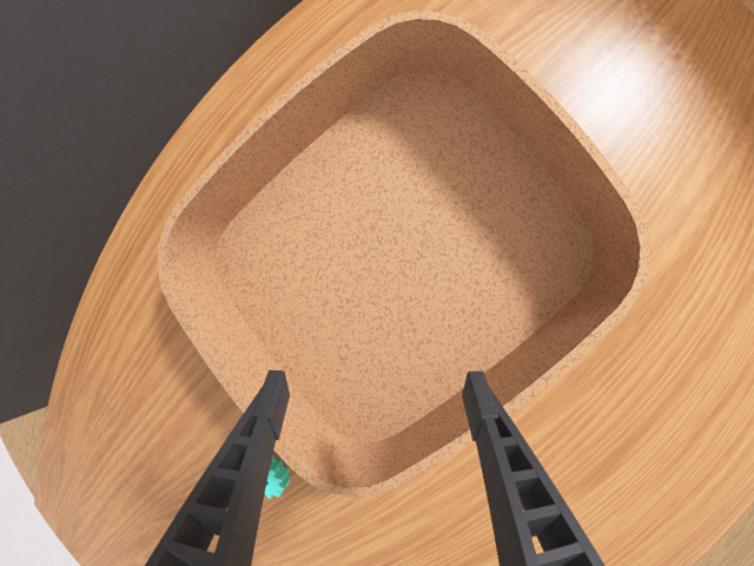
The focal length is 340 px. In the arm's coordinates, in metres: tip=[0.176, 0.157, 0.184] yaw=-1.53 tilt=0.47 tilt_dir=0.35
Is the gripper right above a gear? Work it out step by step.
Gear: at (277, 479)
Where the gripper would land: (401, 328)
Error right in the image ≈ -0.101 m
Error up in the image ≈ -0.135 m
Image right, in the arm's axes = (cos(yaw), sin(yaw)) = (cos(-1.53), sin(-1.53)) = (0.041, -0.999)
Image up, in the arm's axes = (-sin(yaw), cos(yaw)) = (0.999, 0.041)
Move = error right × image right + error up × image up = -0.101 × (0.041, -0.999) + (-0.135) × (0.999, 0.041) = (-0.139, 0.095) m
Target = tip + move = (0.176, 0.157) + (-0.139, 0.095) = (0.037, 0.252) m
Distance to move = √((-0.139)² + 0.095²) = 0.168 m
Lined up (within 0.02 m)? 0.168 ≥ 0.02, so no
